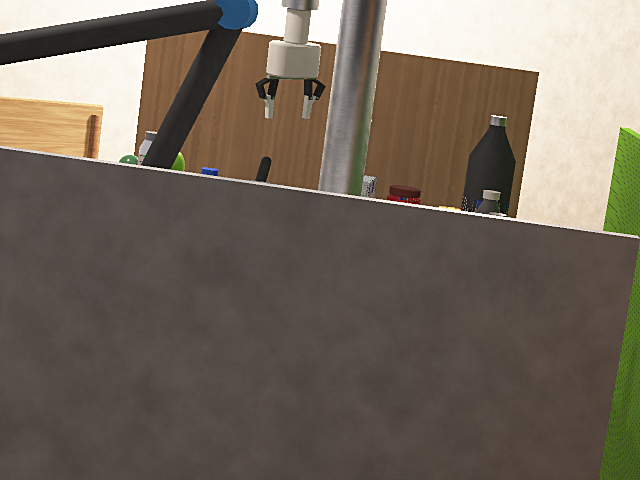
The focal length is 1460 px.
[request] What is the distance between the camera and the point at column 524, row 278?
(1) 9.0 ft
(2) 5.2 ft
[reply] (2)
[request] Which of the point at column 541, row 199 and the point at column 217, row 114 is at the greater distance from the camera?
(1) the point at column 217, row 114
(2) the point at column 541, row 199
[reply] (2)
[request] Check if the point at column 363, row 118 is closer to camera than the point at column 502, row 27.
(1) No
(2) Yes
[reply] (2)
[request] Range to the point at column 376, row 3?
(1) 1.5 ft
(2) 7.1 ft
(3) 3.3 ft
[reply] (2)
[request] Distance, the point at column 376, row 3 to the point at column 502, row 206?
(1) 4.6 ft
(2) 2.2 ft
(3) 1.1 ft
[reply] (2)
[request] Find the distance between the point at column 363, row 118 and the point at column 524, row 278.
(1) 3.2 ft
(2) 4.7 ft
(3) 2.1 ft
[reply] (3)
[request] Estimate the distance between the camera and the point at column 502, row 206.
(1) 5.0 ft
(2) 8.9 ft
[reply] (2)
